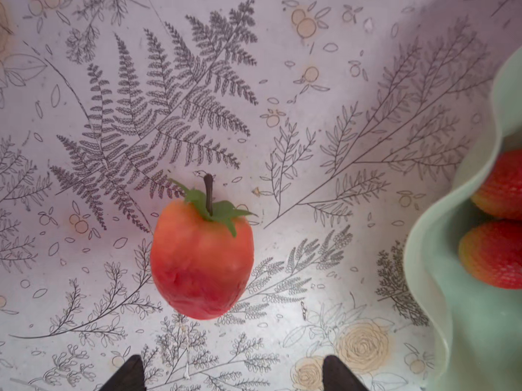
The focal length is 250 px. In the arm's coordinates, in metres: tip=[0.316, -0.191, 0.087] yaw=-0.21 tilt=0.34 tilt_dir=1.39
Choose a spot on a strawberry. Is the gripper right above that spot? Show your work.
Strawberry: pixel (497, 245)
Spot straight below the gripper: (236, 310)
Offset right in the image ~ 0.139 m
Offset up in the image ~ 0.036 m
Image right, in the arm's axes = (cos(yaw), sin(yaw)) = (cos(-0.21), sin(-0.21)) = (0.978, -0.208)
Image up, in the arm's axes = (-sin(yaw), cos(yaw)) = (0.208, 0.978)
Move = offset right * image right + offset up * image up = 0.139 * (0.978, -0.208) + 0.036 * (0.208, 0.978) = (0.143, 0.006) m
New position = tip + move = (0.316, -0.191) + (0.143, 0.006) = (0.459, -0.185) m
Length of the move = sqrt(0.143**2 + 0.006**2) = 0.143 m
Lined up (within 0.02 m)? 0.143 >= 0.02, so no
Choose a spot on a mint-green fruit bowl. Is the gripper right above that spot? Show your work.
Mint-green fruit bowl: pixel (507, 387)
Spot straight below the gripper: (236, 310)
Offset right in the image ~ 0.160 m
Offset up in the image ~ -0.045 m
Image right, in the arm's axes = (cos(yaw), sin(yaw)) = (cos(-0.21), sin(-0.21)) = (0.978, -0.208)
Image up, in the arm's axes = (-sin(yaw), cos(yaw)) = (0.208, 0.978)
Move = offset right * image right + offset up * image up = 0.160 * (0.978, -0.208) + (-0.045) * (0.208, 0.978) = (0.147, -0.077) m
New position = tip + move = (0.316, -0.191) + (0.147, -0.077) = (0.463, -0.268) m
Length of the move = sqrt(0.147**2 + (-0.077)**2) = 0.166 m
Lined up (within 0.02 m)? 0.166 >= 0.02, so no
